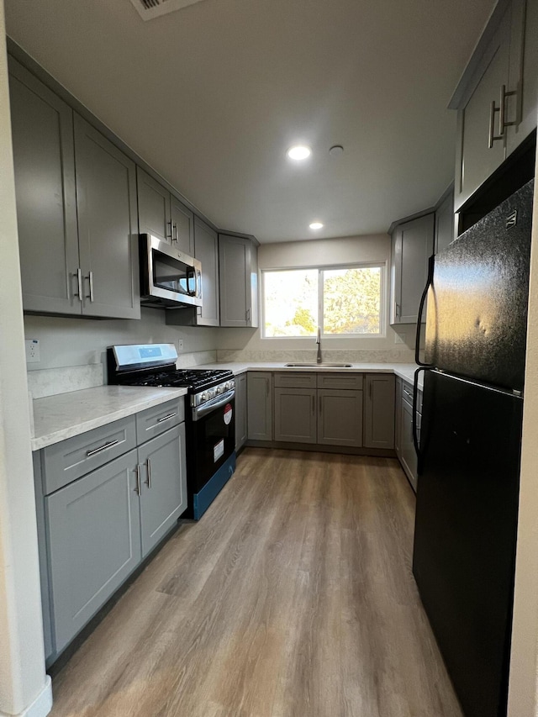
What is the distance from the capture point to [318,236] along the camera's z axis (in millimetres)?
3539

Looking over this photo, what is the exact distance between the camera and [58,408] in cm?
139

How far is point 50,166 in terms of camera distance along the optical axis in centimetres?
139

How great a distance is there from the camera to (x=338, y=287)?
369 cm

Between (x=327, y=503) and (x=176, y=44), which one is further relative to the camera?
(x=327, y=503)

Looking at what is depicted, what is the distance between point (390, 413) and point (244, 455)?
1563mm

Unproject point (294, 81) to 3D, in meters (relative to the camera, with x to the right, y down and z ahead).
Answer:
(0.12, -1.28, 1.38)

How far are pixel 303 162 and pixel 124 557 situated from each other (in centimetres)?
251

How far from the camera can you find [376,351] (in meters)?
3.55

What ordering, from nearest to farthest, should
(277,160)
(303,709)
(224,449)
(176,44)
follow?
(303,709) < (176,44) < (277,160) < (224,449)

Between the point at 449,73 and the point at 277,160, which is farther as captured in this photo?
the point at 277,160

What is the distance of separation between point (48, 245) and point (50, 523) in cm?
118

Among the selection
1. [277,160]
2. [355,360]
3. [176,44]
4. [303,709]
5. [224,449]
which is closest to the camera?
[303,709]

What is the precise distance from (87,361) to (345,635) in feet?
6.57

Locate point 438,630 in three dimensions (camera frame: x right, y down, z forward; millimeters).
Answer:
(660, 1058, 1159)

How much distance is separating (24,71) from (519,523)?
7.53ft

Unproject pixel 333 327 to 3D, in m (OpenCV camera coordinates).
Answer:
(0.80, -0.39, 3.72)

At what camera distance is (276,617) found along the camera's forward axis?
4.32 feet

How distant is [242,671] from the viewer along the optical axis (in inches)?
43.3

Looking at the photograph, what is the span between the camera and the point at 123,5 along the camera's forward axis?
3.49ft

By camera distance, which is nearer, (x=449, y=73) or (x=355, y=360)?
(x=449, y=73)

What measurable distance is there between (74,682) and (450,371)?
5.86ft

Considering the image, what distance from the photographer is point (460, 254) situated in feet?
3.39
